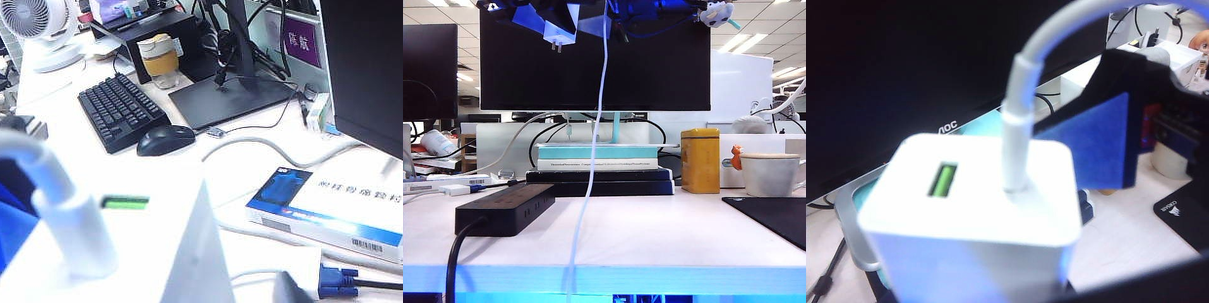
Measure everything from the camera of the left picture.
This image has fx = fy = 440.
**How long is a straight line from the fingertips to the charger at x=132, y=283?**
1.9 centimetres.

